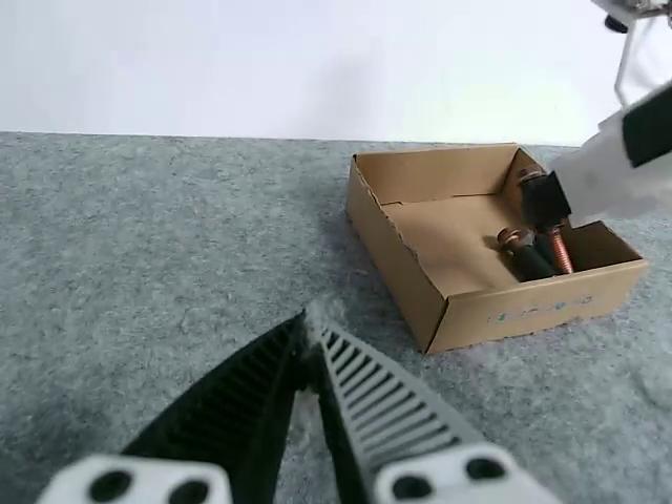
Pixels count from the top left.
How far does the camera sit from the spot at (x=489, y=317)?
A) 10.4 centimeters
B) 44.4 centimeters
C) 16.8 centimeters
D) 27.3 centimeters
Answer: D
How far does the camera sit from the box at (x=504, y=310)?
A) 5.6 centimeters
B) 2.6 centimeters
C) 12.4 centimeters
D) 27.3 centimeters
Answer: D
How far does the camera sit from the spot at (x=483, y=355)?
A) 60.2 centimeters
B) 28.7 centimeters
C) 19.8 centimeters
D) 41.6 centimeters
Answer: B
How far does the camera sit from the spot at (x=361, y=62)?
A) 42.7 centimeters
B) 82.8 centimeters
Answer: A
